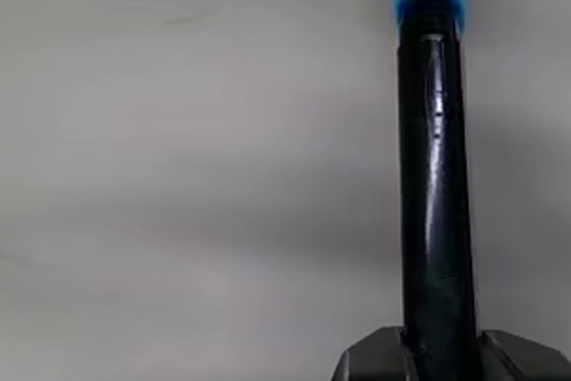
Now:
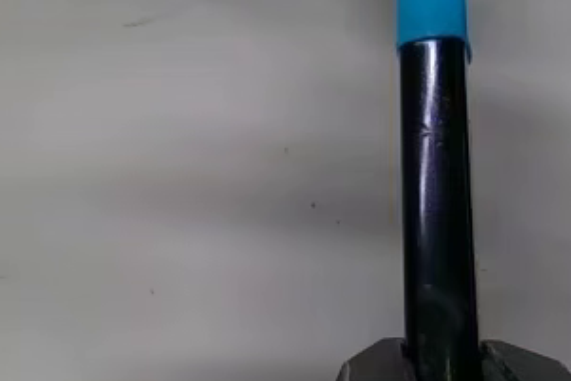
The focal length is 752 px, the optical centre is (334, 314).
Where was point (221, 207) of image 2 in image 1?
[229, 225]
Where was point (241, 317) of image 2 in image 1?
[249, 337]
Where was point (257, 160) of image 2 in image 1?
[266, 178]
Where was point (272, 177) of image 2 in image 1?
[281, 195]
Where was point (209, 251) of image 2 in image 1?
[217, 269]
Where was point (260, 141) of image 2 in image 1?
[270, 159]
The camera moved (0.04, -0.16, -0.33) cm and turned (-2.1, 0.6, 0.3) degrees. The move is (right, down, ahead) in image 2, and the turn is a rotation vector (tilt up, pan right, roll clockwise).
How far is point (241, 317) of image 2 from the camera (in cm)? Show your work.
Match in image 1: (249, 337)
Lens distortion: small
Corrected for the turn = (249, 337) rotated by (2.1, -0.6, -0.3) degrees = (241, 310)
Shift in y = 310 − 317 = -7 px, too small to triangulate
Estimated depth ≈ 16.8 cm
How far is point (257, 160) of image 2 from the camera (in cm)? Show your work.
Match in image 1: (266, 178)
Lens distortion: small
Corrected for the turn = (266, 178) rotated by (2.1, -0.6, -0.3) degrees = (257, 150)
Shift in y = 150 − 160 = -10 px
Pixels from centre = 150 − 314 = -164 px
Depth = (focal length × move down − pixels from centre × move ahead) ÷ shift = (752 × (-0.16) − (-164) × (-0.33)) ÷ (-10) = (-120.32 − 54.12) ÷ (-10) = -174.44 ÷ (-10) = 17.4 cm
